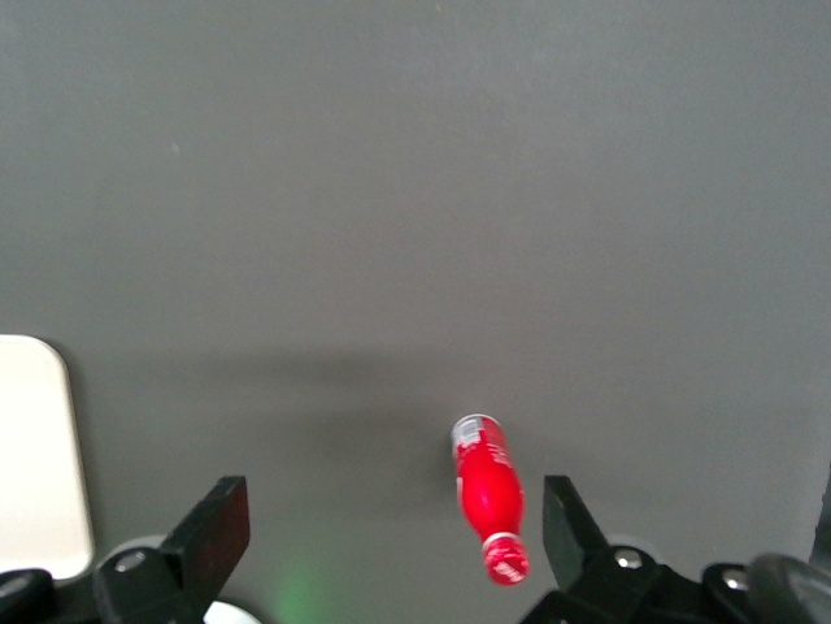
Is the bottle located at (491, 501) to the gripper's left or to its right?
right
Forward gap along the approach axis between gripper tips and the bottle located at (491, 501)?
22.0 cm
